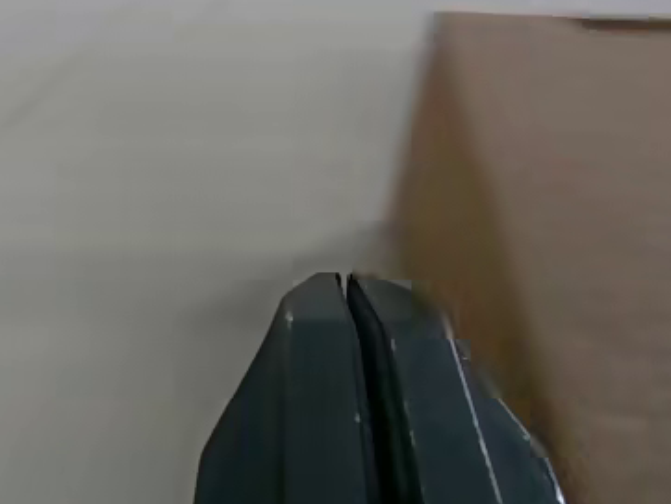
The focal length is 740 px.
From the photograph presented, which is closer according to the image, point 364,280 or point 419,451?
point 419,451

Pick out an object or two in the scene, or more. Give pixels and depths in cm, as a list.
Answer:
- box [664,288]: 9.5 cm

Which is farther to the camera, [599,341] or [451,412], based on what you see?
[599,341]

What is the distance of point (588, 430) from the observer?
0.256ft

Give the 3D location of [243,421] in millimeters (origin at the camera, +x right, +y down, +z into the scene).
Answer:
(-8, 15, 65)

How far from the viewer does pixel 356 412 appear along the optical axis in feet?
0.210

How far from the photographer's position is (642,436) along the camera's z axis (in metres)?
0.079

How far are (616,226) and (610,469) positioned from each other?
0.040 meters

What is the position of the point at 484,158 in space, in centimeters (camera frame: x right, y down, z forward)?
(2.3, -1.4, 11.4)

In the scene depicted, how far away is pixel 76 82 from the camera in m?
0.227

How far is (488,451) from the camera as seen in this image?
0.062 metres

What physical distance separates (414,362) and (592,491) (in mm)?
23

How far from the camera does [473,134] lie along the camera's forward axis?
0.391 ft

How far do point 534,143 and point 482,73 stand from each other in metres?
0.022

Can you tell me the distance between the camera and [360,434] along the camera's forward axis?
0.205ft

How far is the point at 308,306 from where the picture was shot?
0.248ft
